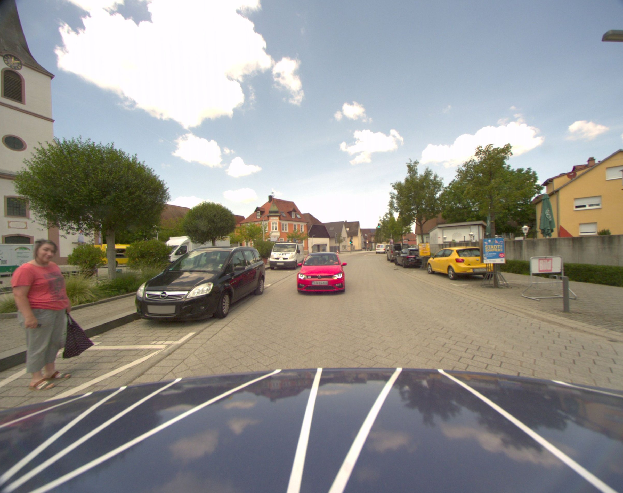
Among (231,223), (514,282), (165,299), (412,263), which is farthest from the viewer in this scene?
(412,263)

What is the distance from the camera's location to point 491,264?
7808 mm

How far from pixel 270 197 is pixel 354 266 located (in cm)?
3758

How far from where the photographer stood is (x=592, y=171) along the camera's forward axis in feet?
77.5

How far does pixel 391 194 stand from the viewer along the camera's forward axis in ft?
52.2

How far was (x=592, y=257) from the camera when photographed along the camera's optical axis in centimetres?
832

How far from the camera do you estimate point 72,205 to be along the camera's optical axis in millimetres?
6473

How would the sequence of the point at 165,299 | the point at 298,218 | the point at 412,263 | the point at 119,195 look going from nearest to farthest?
the point at 165,299 → the point at 119,195 → the point at 412,263 → the point at 298,218

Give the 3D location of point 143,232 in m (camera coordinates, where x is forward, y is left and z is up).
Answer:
(8.73, 6.04, 0.51)

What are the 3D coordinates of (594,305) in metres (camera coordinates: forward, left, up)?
(5.69, -7.22, -1.50)

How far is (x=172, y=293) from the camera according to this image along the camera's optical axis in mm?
4636

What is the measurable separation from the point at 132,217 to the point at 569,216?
3817cm

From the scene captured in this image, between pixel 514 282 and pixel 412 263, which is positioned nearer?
pixel 514 282

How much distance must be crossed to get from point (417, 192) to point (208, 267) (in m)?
11.5

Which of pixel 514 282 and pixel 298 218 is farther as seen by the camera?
pixel 298 218

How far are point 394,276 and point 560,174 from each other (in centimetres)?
3507

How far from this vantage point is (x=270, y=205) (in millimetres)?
52984

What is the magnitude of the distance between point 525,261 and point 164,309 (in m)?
15.1

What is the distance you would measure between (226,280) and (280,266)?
10.5 metres

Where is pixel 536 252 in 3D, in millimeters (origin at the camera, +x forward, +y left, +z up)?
(10717, -10654, -271)

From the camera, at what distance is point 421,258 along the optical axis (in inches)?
580

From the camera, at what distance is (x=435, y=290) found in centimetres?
882

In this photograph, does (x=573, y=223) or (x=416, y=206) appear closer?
(x=416, y=206)
